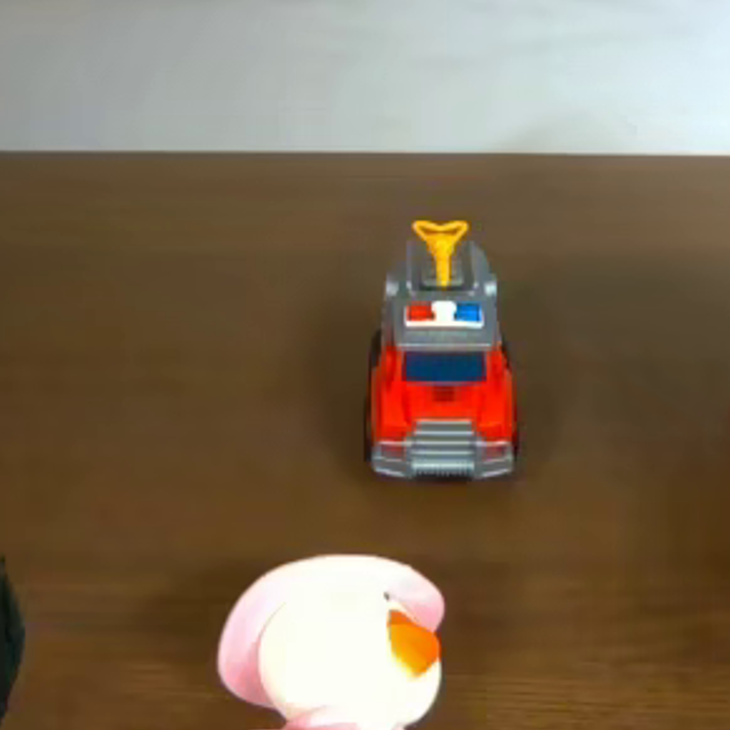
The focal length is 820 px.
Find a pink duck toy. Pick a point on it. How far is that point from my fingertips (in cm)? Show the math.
Where the fingertips would meet: pixel (401, 601), depth ≈ 9.5 cm
Pink duck toy: pixel (334, 661), depth ≈ 22.8 cm
Forward = object depth - fingertip depth = 22.8 - 9.5 = 13.3 cm
Right of the fingertips ≈ -2.0 cm
Down from the fingertips ≈ 6.4 cm
Distance = √(forward² + right² + down²) = √(13.3² + (-2.0)² + 6.4²) = 14.9 cm
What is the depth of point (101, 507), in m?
0.332
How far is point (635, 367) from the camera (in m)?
0.407
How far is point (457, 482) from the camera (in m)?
0.343
